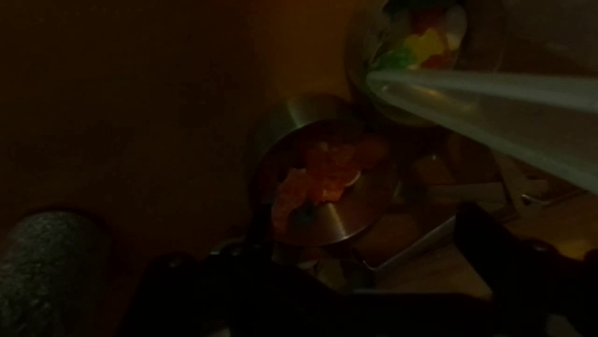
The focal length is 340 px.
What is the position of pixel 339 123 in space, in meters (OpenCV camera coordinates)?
(0.018, -0.022, 0.164)

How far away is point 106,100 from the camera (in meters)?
0.15

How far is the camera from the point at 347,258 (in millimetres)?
224

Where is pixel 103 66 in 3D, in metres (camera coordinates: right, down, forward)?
(-0.080, -0.042, 0.140)

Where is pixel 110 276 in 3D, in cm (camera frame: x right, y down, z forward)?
(-11.0, 6.1, 19.8)

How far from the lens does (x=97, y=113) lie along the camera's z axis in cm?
14.9

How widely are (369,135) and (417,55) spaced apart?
1.72 inches

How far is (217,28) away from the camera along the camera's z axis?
0.14 meters

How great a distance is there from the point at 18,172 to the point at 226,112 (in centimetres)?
9.6

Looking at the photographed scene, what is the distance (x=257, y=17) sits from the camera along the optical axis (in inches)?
5.61

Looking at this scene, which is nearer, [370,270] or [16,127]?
[16,127]

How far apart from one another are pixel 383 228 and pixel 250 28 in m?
0.15

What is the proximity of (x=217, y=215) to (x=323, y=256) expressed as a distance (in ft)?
0.23

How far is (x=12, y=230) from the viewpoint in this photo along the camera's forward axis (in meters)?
0.16

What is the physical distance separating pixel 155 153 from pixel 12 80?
59mm

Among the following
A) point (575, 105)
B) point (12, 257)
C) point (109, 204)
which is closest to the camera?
point (575, 105)

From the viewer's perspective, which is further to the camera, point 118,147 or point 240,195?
point 240,195

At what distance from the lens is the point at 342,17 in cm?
15.0

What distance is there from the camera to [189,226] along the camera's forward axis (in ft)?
0.64

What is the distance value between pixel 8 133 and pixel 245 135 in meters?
0.10

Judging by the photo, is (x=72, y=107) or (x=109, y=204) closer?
(x=72, y=107)

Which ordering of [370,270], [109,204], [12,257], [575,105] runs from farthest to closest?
[370,270] → [109,204] → [12,257] → [575,105]

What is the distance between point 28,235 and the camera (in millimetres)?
152
